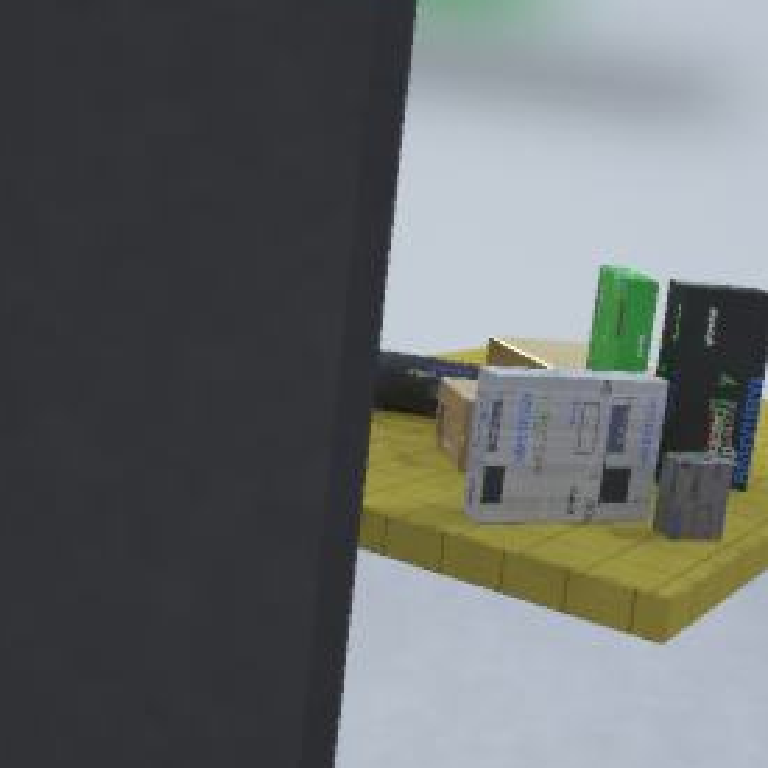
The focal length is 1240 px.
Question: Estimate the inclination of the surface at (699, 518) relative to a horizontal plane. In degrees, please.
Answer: About 90°

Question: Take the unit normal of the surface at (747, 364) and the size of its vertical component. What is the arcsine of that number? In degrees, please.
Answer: About 0°

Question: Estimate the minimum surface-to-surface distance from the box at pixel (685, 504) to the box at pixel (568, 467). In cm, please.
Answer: About 1.4 centimetres

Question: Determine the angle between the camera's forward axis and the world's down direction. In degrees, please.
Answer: About 79°

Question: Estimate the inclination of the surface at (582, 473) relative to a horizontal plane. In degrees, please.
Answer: About 90°

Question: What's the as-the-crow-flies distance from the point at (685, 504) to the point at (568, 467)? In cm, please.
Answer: About 8.0 centimetres

